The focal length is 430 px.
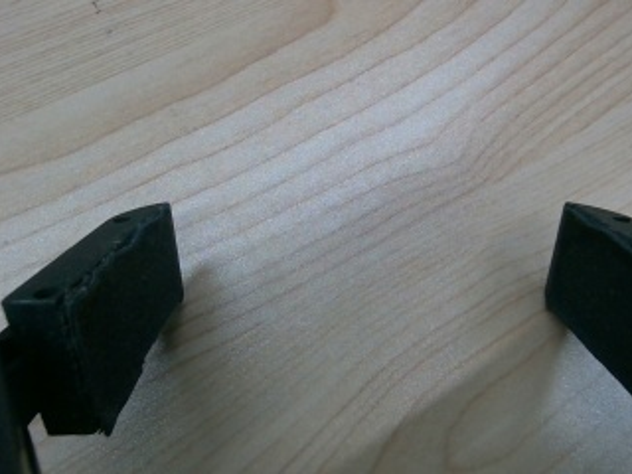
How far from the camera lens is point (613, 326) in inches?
2.85

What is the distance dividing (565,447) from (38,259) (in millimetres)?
126

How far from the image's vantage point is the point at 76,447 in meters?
0.09

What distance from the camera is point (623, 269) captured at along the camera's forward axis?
0.227 feet

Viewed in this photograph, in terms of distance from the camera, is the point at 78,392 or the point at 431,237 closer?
the point at 78,392

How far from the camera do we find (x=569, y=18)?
0.440 feet

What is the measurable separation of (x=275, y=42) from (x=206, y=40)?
0.070ft

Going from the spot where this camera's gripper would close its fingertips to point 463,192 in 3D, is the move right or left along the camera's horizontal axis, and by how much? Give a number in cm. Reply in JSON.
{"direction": "right", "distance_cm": 2.3}

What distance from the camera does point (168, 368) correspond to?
0.312ft

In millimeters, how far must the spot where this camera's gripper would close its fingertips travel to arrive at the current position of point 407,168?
22

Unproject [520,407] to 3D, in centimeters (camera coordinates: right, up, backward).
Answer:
(4.4, -3.7, -8.9)

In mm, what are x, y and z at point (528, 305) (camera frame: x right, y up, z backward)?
(50, -16, -98)

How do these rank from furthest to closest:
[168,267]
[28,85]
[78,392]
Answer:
[28,85] → [168,267] → [78,392]

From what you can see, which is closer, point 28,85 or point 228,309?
point 228,309

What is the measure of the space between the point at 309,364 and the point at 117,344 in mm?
40

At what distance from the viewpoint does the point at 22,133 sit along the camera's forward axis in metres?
0.12

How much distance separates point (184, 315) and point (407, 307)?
0.05 meters

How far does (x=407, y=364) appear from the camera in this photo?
0.308 ft

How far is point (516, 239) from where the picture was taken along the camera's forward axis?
4.12 inches

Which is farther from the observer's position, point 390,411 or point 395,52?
point 395,52

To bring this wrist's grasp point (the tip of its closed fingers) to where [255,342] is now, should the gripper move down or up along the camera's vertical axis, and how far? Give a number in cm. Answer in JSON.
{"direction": "down", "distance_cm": 2.2}

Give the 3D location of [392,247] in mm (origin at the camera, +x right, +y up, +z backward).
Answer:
(19, -3, -105)

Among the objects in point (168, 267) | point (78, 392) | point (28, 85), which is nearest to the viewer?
point (78, 392)

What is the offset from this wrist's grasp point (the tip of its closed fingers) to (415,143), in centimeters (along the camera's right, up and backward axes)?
(1.2, 2.8, -0.5)

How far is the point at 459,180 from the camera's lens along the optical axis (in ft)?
0.36
